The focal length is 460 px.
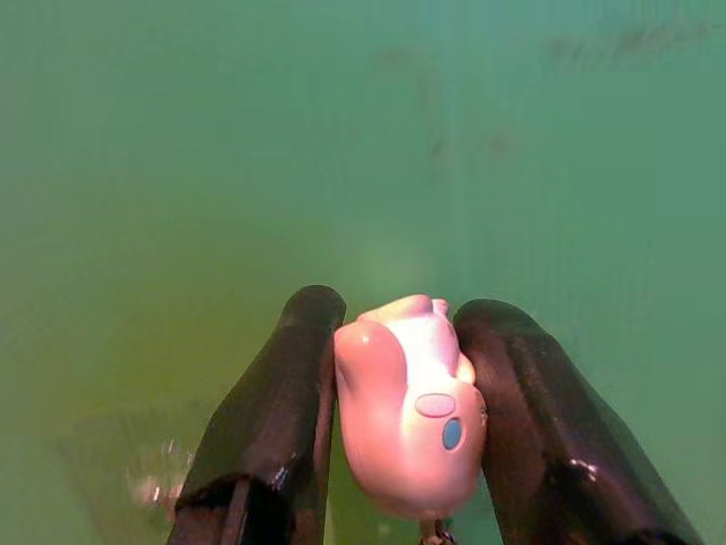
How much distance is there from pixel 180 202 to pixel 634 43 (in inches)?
4.08

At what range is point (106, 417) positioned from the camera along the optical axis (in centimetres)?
11.7

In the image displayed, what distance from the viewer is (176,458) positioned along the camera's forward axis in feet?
0.393

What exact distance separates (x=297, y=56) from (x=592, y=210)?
2.91 inches

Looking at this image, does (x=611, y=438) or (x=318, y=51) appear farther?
(x=318, y=51)

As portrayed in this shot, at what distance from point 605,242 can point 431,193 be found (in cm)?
4.4

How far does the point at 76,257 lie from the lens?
0.347 ft

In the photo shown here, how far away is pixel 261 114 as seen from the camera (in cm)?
9.7

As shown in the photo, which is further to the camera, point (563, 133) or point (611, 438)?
point (563, 133)

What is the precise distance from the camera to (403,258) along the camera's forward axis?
0.354 feet

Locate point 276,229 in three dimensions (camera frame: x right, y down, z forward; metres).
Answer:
(-0.020, -0.010, 0.104)

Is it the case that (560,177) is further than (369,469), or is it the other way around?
(560,177)

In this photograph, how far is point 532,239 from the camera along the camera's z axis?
108 mm

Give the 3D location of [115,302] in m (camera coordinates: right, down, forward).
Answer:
(-0.060, 0.007, 0.109)

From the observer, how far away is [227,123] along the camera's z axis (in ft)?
0.319

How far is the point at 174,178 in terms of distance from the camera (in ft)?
0.331

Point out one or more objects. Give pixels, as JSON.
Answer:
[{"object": "blurred clear hook", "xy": [153, 481]}, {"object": "pink keyring charm", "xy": [410, 419]}]

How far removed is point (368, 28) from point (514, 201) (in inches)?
1.91
